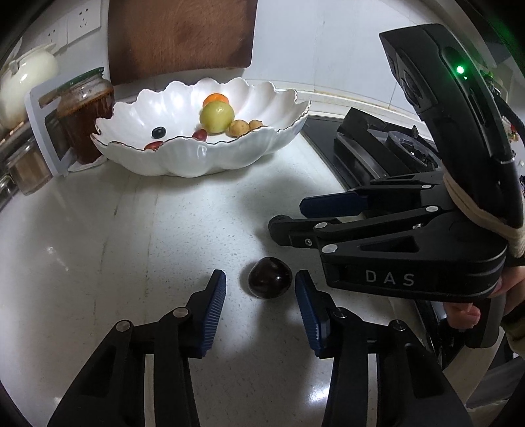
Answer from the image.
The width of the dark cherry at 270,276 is 0.027 m.
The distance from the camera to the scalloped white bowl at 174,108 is 0.289 m.
